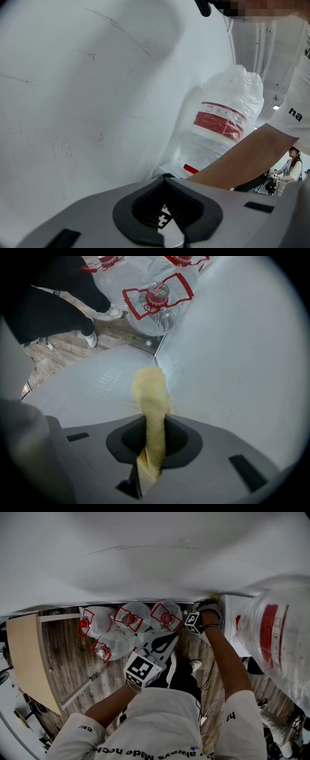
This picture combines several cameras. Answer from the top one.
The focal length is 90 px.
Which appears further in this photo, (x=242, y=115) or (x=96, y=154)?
(x=242, y=115)

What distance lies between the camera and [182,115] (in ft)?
1.23

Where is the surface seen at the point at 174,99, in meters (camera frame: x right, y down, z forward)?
(0.065, -0.086, 0.310)

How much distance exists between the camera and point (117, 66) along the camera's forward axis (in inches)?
6.61

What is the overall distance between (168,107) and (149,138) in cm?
12.1

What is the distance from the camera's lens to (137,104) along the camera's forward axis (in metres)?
0.23

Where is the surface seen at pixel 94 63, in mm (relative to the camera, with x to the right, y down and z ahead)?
(-111, -114, 139)

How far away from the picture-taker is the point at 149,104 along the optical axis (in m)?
0.25

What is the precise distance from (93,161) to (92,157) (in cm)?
1.2

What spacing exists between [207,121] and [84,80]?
338mm

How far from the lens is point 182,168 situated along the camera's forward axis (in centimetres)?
35.7

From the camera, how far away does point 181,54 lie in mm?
269

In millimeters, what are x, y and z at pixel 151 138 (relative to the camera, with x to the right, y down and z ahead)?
(-11, 46, 293)

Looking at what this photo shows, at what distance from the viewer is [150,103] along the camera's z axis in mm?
252

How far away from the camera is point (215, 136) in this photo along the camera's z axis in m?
0.25

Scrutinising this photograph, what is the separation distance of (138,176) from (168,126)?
0.717 feet

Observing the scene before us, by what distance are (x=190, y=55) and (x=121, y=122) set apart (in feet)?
1.15

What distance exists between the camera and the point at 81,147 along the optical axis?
0.16 m

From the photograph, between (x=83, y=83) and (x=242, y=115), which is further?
(x=242, y=115)

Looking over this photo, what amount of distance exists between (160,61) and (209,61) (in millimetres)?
383

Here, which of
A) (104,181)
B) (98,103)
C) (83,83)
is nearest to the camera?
(83,83)

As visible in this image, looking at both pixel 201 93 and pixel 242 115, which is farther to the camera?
pixel 201 93

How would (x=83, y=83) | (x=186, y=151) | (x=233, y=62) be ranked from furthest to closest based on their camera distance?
1. (x=233, y=62)
2. (x=186, y=151)
3. (x=83, y=83)
